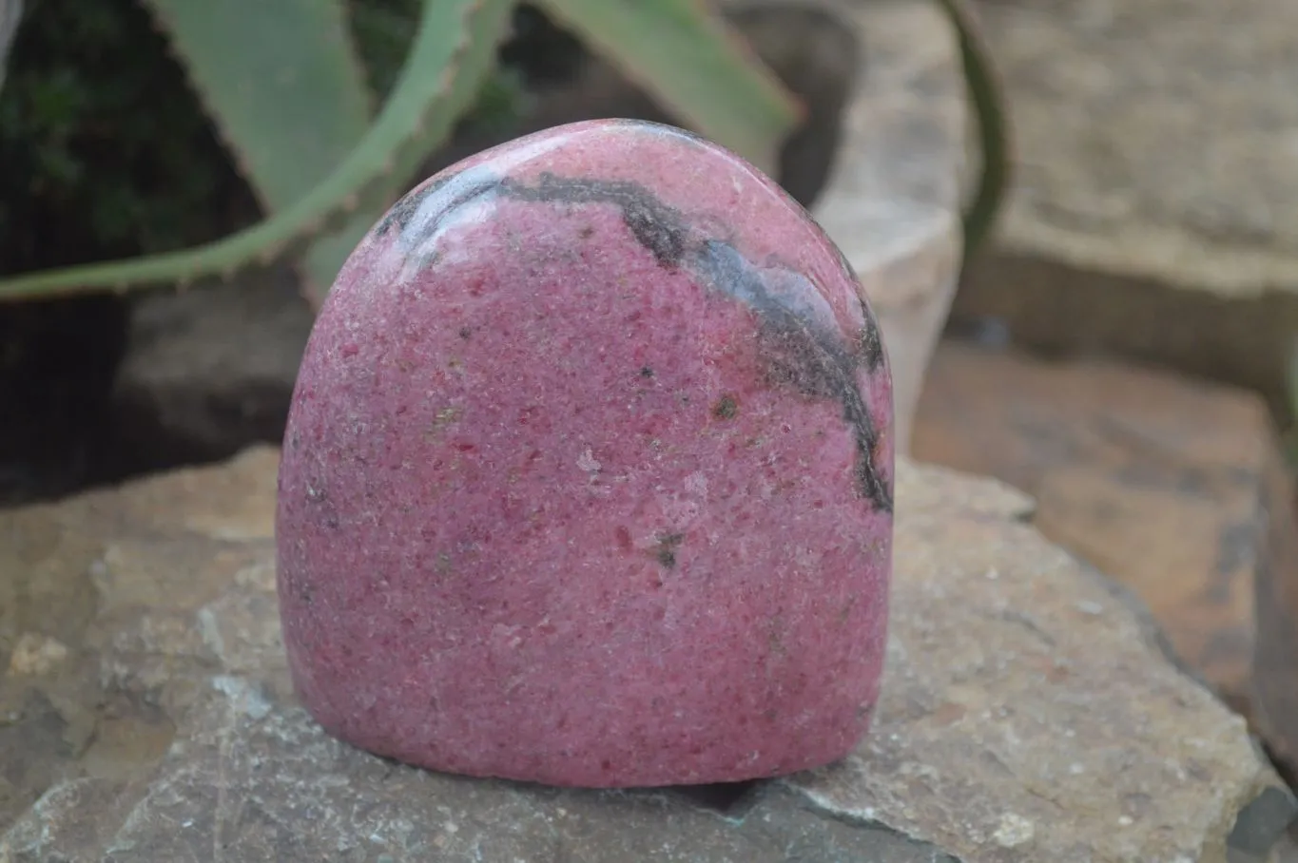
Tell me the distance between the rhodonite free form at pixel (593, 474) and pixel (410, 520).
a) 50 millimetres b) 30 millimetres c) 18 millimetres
b
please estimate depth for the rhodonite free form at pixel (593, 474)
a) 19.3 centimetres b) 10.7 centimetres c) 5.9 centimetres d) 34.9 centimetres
d
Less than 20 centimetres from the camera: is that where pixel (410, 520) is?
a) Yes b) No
b
